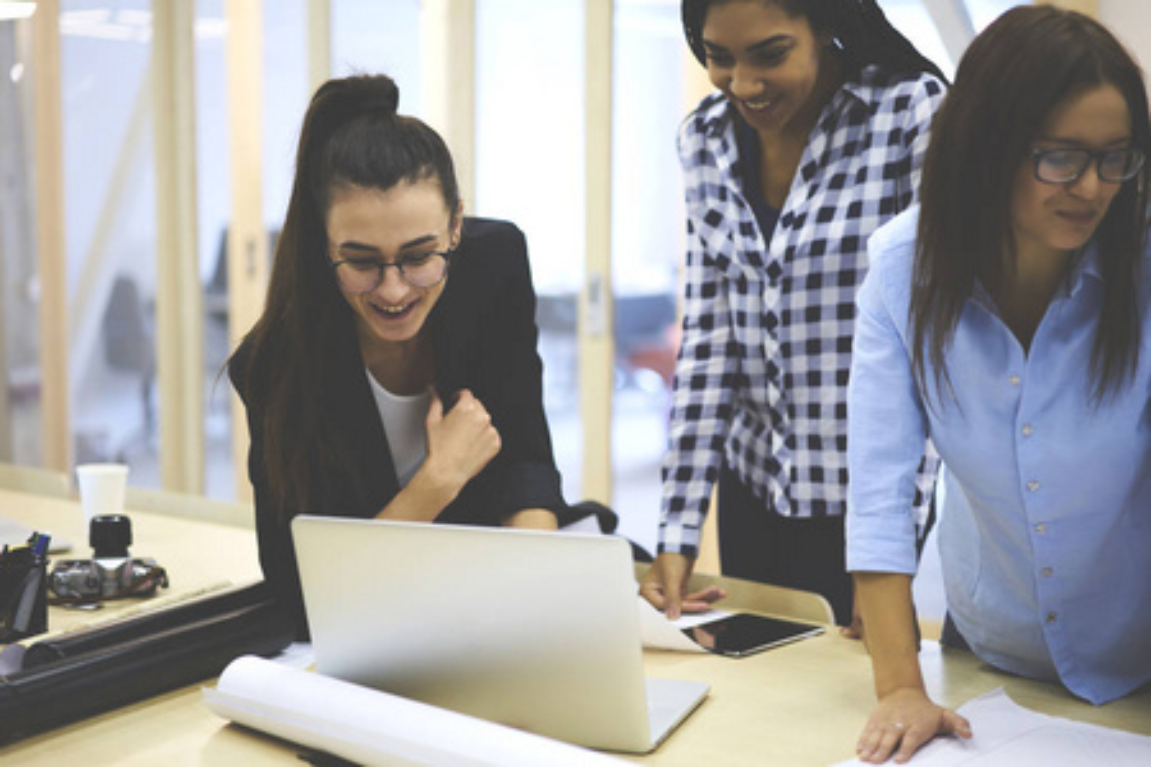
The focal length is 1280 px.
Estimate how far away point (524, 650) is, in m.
1.214
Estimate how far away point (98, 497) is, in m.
2.311
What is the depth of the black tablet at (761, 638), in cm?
163.1
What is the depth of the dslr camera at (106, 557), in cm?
185.4
